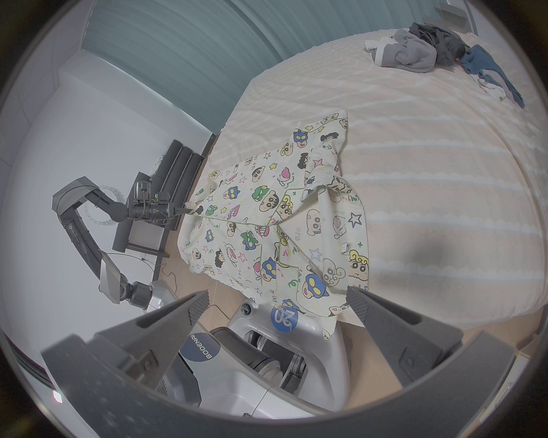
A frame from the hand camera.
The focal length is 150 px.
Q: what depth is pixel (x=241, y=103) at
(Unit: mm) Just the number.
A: 830
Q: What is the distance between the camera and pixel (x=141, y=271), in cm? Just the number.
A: 160.8
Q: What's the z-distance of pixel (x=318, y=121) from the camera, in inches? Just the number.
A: 13.9
